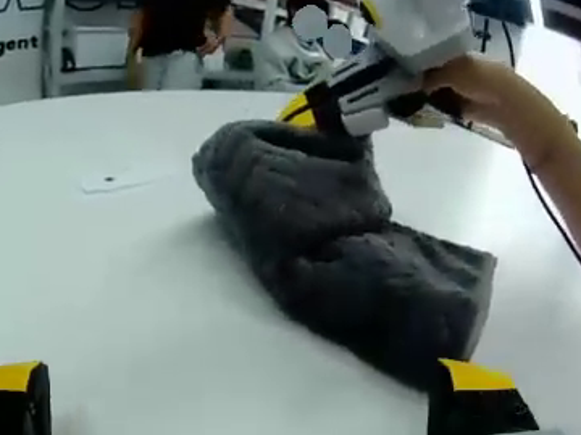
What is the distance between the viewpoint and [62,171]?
320 mm

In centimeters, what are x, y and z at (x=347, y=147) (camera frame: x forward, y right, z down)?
(24.6, 4.3, -5.1)

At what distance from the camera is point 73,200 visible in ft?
0.889

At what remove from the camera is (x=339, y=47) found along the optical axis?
1892mm

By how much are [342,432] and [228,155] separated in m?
0.185

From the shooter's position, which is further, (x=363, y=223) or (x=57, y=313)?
(x=363, y=223)

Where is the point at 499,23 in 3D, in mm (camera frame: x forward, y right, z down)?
(4306, 3683, -3188)

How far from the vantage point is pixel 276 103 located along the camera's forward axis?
3.169ft

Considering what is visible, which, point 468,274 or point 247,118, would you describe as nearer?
point 468,274

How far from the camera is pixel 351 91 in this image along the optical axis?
269 mm

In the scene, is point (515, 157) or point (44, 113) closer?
point (44, 113)

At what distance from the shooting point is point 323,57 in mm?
1570

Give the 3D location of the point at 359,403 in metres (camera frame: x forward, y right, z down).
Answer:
(0.156, 0.038, 0.095)

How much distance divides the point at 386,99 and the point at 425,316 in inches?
5.97

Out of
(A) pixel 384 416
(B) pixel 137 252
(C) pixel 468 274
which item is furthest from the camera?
(B) pixel 137 252

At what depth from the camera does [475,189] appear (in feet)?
1.886

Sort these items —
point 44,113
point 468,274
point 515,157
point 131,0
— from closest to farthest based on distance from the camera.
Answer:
1. point 468,274
2. point 44,113
3. point 515,157
4. point 131,0

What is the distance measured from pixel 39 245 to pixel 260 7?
2562 mm

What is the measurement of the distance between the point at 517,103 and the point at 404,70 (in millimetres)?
101

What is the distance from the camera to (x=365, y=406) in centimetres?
15.5

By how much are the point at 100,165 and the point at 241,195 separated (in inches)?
9.11

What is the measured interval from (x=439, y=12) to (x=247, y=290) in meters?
0.224

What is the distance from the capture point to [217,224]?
28.6cm
